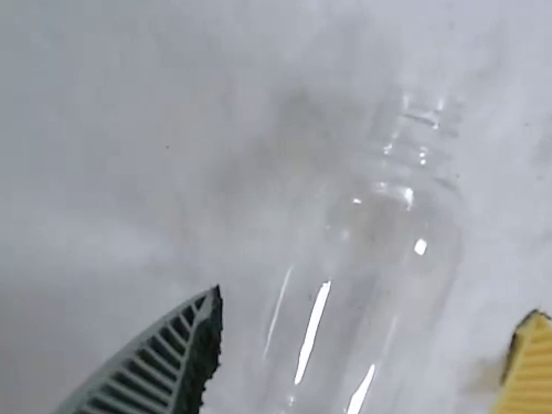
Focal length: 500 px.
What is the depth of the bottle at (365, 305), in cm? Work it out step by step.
True size ≈ 4.6 cm
Edge pixels: (282, 274), (430, 329)
Apparent size = sqrt((430 - 282)^2 + (329 - 274)^2) = 158 px
Distance from the camera = focal length * true size / apparent size = 500 * 4.6 / 158 = 14.6 cm
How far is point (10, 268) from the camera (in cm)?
14.3
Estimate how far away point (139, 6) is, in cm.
12.6
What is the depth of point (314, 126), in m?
0.132
